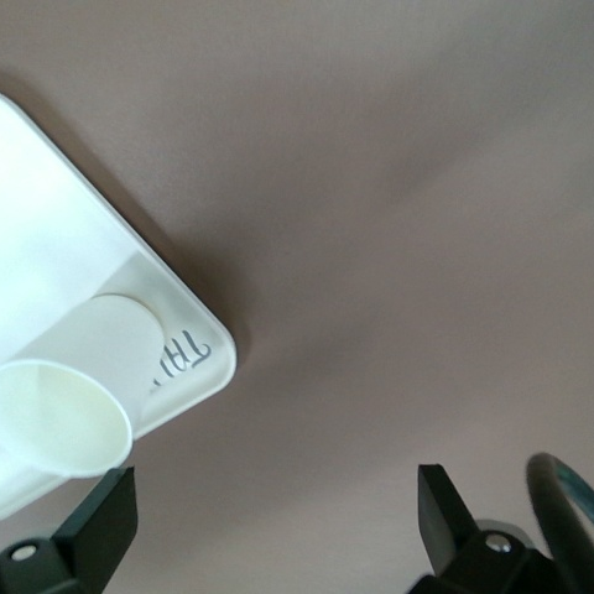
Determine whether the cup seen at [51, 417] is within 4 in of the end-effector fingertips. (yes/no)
no
